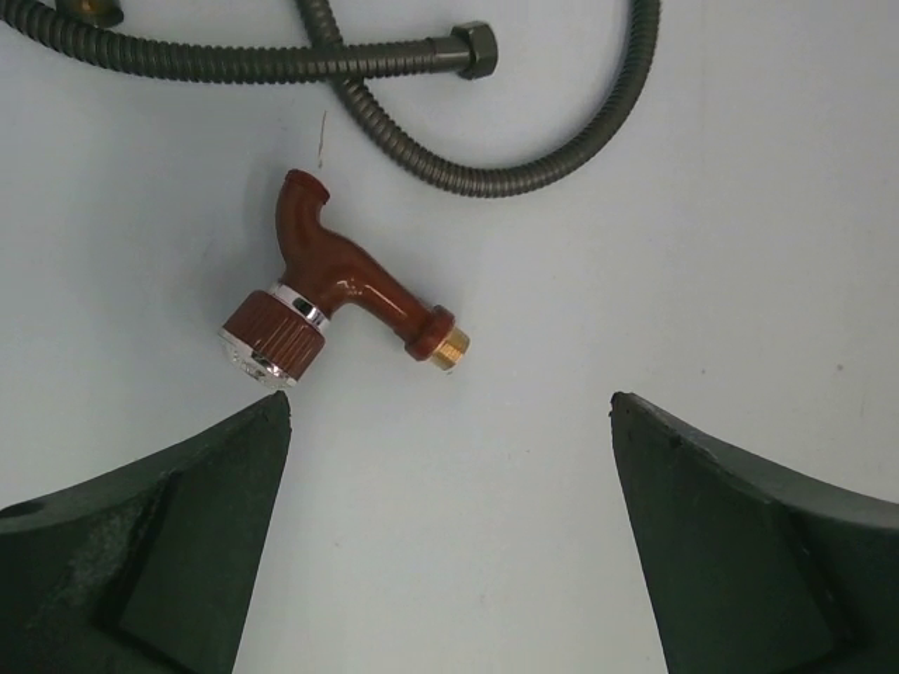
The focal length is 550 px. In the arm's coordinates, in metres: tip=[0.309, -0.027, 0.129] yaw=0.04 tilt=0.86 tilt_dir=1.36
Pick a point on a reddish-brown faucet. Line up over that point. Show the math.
Reddish-brown faucet: pixel (273, 336)
Spot straight below the gripper: (383, 365)
Offset right in the image ≈ -0.048 m
Offset up in the image ≈ 0.016 m
Image right, in the arm's axes = (cos(yaw), sin(yaw)) = (cos(0.04), sin(0.04)) = (0.999, 0.040)
Image up, in the arm's axes = (-sin(yaw), cos(yaw)) = (-0.040, 0.999)
Move = offset right * image right + offset up * image up = -0.048 * (0.999, 0.040) + 0.016 * (-0.040, 0.999) = (-0.049, 0.014) m
Target = tip + move = (0.309, -0.027) + (-0.049, 0.014) = (0.260, -0.013) m
Distance to move = sqrt((-0.049)^2 + 0.014^2) = 0.051 m
Lined up before the move (within 0.02 m)? 0.051 >= 0.02, so no
